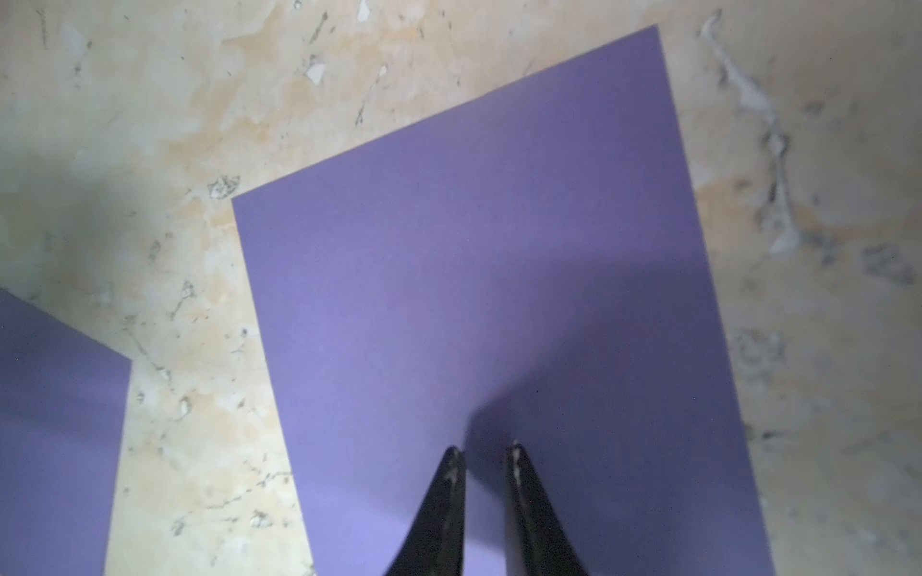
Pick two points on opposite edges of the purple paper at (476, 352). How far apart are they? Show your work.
True size ~ 13.7 cm
Endpoints: (275, 396), (715, 301)
Apparent size = sqrt((715 - 275)**2 + (396 - 301)**2) = 450 px
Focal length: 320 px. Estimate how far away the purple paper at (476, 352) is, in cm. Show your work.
Depth = focal length * true size / apparent size = 320 * 13.7 / 450 = 9.7 cm
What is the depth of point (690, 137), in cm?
8.0
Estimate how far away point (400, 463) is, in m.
0.102
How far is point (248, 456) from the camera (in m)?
0.118
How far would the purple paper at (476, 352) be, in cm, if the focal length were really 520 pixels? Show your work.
Depth = focal length * true size / apparent size = 520 * 13.7 / 450 = 15.8 cm
